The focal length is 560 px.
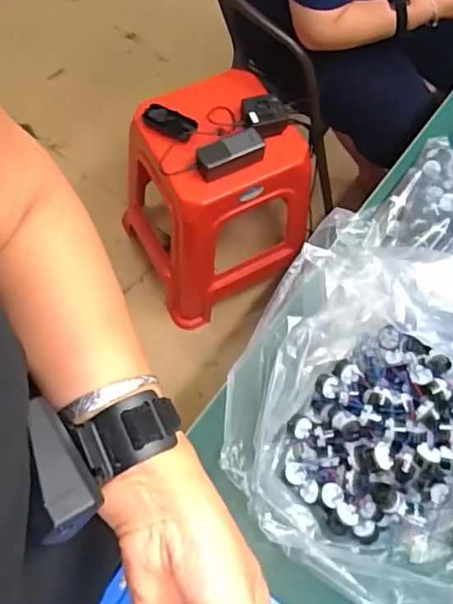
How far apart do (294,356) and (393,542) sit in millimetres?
197

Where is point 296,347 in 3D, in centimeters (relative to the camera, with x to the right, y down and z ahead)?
(6.9, 4.1, 56.7)

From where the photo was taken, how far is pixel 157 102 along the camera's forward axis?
1.098 metres

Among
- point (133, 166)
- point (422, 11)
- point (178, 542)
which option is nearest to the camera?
point (178, 542)

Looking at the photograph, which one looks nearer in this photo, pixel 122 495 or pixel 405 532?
pixel 122 495

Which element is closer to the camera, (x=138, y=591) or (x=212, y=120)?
(x=138, y=591)

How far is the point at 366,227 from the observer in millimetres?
705

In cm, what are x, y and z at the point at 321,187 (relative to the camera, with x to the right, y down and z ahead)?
(24.0, -29.8, 139.3)

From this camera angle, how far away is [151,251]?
1.409 metres

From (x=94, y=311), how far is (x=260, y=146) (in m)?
0.778

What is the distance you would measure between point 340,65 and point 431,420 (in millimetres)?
803

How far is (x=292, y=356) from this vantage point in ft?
1.854

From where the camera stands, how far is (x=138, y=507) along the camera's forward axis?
323 millimetres

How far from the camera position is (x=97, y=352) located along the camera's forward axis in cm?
33.0

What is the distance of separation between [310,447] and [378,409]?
0.082 metres

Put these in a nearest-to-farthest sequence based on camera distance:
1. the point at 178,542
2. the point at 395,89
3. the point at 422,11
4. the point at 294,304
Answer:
the point at 178,542 → the point at 294,304 → the point at 422,11 → the point at 395,89

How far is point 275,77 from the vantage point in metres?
1.277

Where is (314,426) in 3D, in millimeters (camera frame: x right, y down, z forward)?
(90, 122, 598)

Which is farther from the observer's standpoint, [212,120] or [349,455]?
[212,120]

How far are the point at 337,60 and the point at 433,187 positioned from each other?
0.520 metres

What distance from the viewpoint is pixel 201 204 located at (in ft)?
3.439

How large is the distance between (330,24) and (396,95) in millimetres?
236

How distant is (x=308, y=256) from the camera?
0.539 meters
